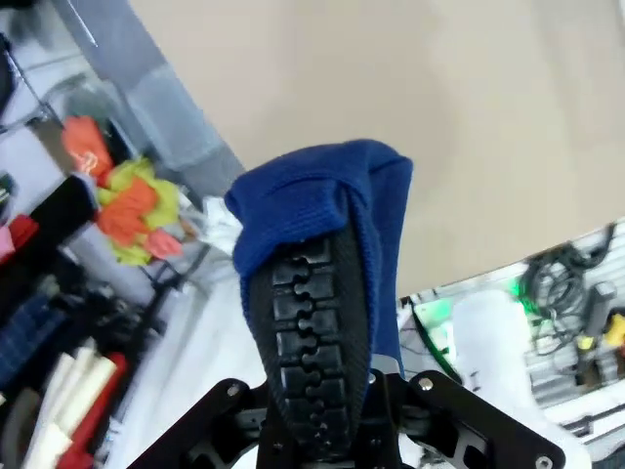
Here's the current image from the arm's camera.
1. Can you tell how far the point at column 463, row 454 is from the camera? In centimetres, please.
The depth is 8.7 centimetres.
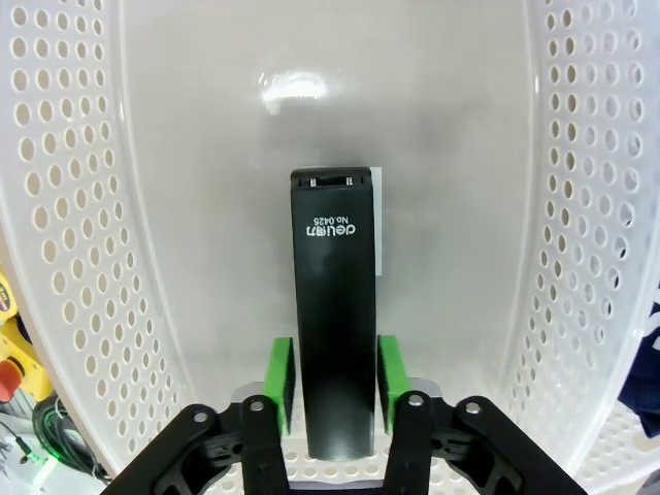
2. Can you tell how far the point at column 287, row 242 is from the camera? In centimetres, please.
The depth is 16.7 centimetres.
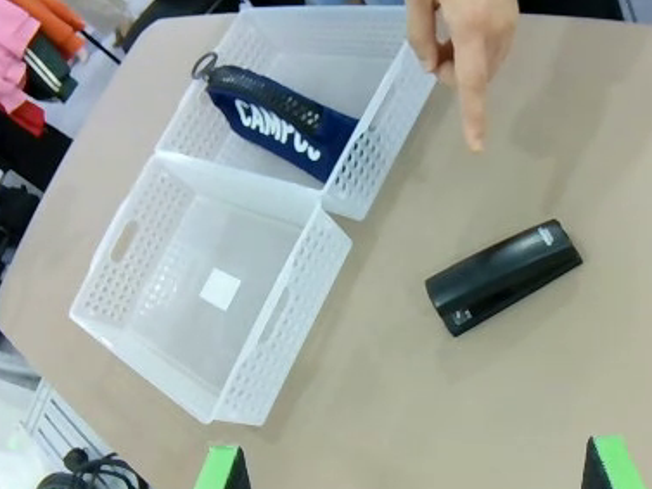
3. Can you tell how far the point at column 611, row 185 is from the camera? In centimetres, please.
The depth is 46.2 centimetres.
